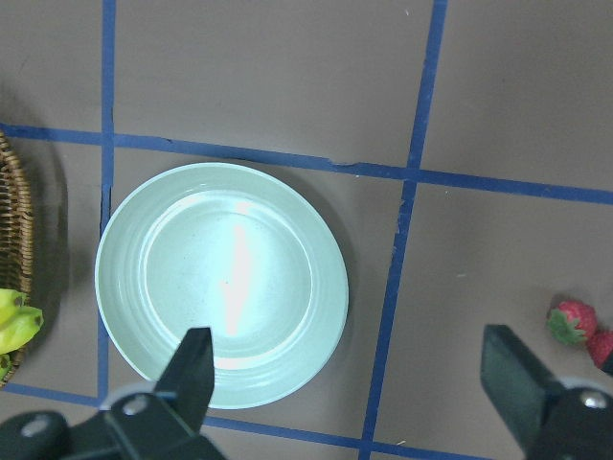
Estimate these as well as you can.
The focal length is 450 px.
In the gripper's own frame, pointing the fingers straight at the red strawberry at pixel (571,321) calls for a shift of 17 centimetres to the right and 6 centimetres down.
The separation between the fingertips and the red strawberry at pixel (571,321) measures 24 centimetres.
